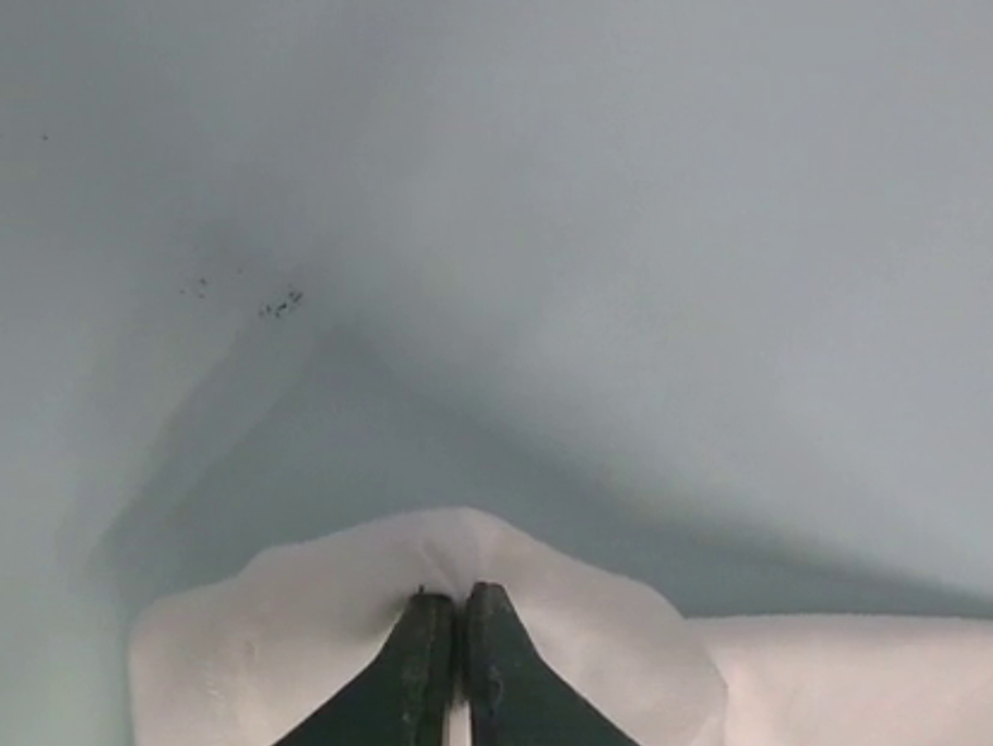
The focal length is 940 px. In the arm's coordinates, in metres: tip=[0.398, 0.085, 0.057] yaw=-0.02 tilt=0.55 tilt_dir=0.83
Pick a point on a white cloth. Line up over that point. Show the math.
White cloth: pixel (308, 634)
Where the gripper would land: (418, 542)
Error right in the image ≈ -0.020 m
Error up in the image ≈ -0.015 m
Image right, in the arm's axes = (cos(yaw), sin(yaw)) = (cos(-0.02), sin(-0.02)) = (1.000, -0.020)
Image up, in the arm's axes = (-sin(yaw), cos(yaw)) = (0.020, 1.000)
Move = error right · image right + error up · image up = -0.020 · (1.000, -0.020) + (-0.015) · (0.020, 1.000) = (-0.020, -0.015) m
Goal = tip + move = (0.398, 0.085) + (-0.020, -0.015) = (0.378, 0.070) m
Length of the move = √((-0.020)² + (-0.015)²) = 0.025 m
Lined up before the move (within 0.02 m)? 0.025 ≥ 0.02, so no
